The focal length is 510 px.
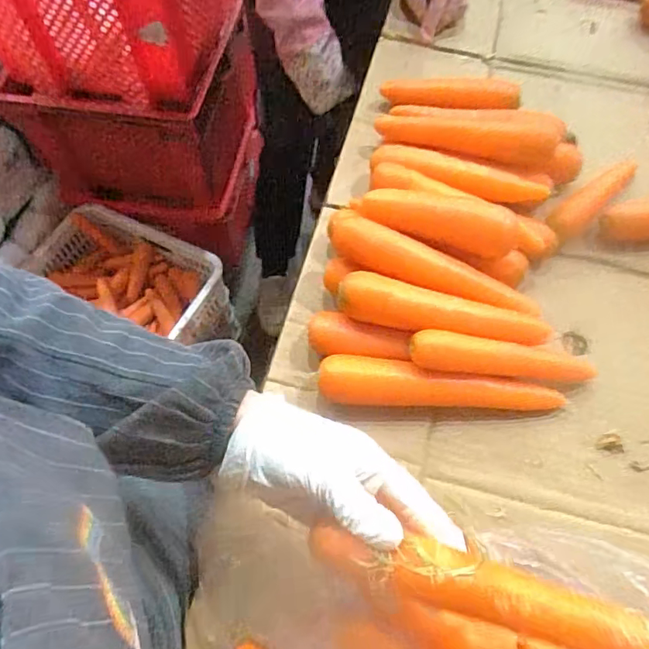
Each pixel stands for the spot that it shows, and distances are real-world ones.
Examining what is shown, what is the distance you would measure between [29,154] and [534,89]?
3.324ft

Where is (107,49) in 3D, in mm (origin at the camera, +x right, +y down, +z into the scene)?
(-371, -469, 874)

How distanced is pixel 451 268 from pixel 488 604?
0.892ft

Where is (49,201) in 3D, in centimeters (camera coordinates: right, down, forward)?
(-63.4, -28.3, 118.0)

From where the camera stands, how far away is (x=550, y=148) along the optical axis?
1.625 feet

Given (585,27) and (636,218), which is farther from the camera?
(585,27)

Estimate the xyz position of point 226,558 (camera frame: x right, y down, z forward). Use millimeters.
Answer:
(-66, 158, 347)

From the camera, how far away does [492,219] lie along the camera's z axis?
0.440 m

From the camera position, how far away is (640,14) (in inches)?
26.46

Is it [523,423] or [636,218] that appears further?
[636,218]

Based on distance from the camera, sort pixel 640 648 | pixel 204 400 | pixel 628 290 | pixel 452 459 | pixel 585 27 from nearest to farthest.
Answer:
pixel 640 648
pixel 204 400
pixel 452 459
pixel 628 290
pixel 585 27

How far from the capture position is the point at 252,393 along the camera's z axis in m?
0.309

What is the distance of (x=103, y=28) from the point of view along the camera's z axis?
836 mm

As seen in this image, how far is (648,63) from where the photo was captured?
2.164 feet

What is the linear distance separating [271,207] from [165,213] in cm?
25.9

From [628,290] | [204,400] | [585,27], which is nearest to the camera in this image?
[204,400]

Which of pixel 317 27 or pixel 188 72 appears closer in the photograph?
pixel 317 27

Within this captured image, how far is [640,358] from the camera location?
18.50 inches

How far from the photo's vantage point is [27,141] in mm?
1078

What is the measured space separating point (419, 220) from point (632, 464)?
0.271 metres

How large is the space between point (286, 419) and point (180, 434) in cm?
6.0

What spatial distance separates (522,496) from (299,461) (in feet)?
0.726

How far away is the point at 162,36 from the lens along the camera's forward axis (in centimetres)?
84.8
